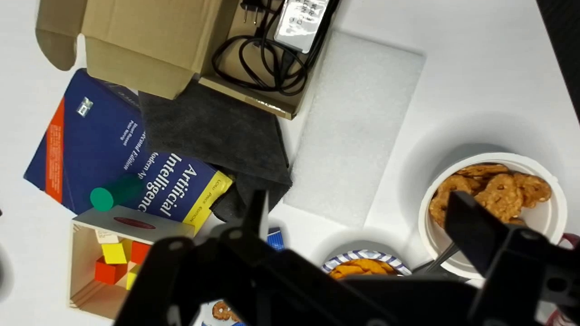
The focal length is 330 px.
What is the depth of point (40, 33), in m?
0.31
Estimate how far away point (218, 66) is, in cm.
42.3
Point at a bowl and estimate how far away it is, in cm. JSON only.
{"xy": [544, 218], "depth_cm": 38.0}
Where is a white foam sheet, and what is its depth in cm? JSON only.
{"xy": [369, 71], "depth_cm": 40.2}
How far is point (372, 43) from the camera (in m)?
0.40
